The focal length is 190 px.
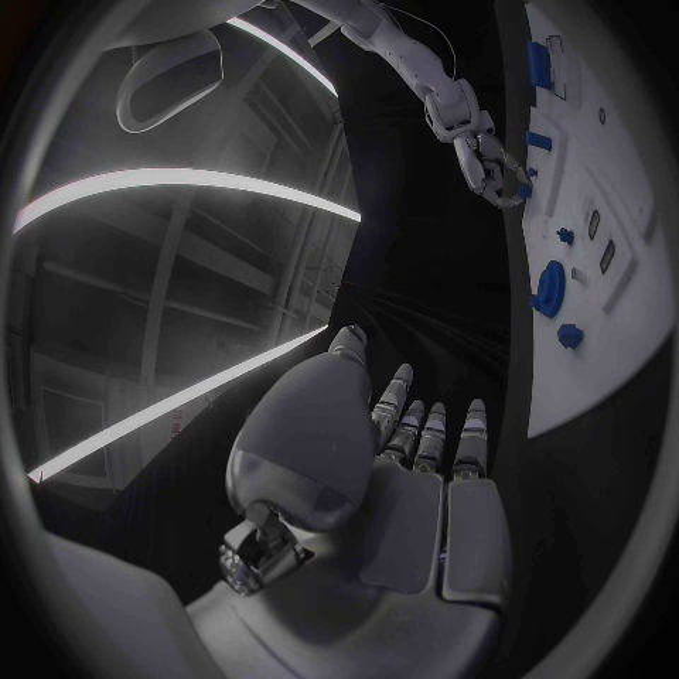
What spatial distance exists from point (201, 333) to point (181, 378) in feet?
1.672

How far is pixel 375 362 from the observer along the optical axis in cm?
103.3

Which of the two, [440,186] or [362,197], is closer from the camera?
[440,186]

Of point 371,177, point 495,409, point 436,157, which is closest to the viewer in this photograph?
point 495,409

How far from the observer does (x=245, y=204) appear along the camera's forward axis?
2.009m

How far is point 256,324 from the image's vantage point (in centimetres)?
250.0

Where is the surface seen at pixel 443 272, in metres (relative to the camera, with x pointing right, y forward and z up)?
(0.657, 1.148, 0.358)

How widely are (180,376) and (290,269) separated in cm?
176.5

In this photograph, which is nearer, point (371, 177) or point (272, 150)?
point (371, 177)

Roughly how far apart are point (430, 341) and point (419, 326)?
0.115m

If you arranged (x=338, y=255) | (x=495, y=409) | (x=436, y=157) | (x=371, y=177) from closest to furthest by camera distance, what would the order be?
(x=495, y=409), (x=436, y=157), (x=371, y=177), (x=338, y=255)

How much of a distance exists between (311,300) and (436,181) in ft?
7.041

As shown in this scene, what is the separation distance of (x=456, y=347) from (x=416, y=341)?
8.24 inches

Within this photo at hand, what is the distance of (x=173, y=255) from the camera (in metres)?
1.258

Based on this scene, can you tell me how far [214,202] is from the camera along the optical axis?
5.573 feet

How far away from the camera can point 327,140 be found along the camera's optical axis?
8.850ft

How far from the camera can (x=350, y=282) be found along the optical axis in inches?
61.13

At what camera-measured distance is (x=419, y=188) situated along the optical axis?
3.757ft

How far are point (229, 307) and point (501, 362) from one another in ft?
8.629

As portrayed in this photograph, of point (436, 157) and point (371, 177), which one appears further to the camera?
point (371, 177)

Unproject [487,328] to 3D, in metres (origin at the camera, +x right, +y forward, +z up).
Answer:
(0.783, 0.887, 0.051)

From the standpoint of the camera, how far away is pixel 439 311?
105.5 centimetres

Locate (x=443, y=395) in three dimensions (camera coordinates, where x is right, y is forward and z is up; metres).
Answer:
(0.434, 0.766, -0.190)
